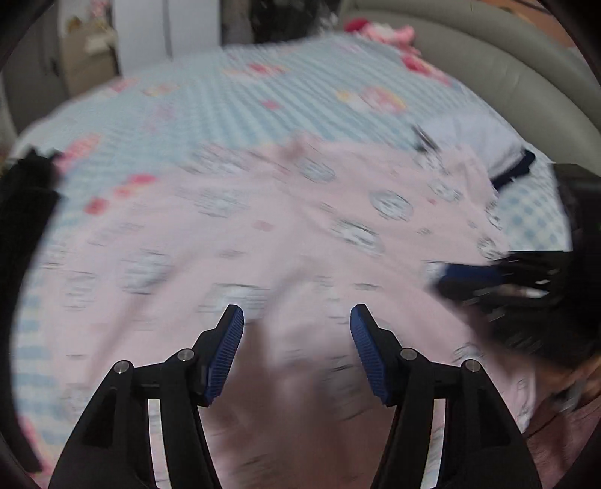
If I'm looking through this camera, how far away is pixel [148, 220]? Report lengths in inches. Answer in JSON.
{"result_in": 7.7}
Ranking pixel [178, 86] and pixel [416, 160] by distance from the camera, which comes out farther? Answer in JSON.
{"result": "pixel [178, 86]"}
what's the real distance pixel [148, 220] to pixel [298, 150]
Report lengths in inches. Answer in JSON.
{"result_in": 7.6}
Tell me how far into the scene pixel [298, 150] sits, measured from the camera. Report lengths in inches. Answer in JSON.
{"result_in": 10.7}
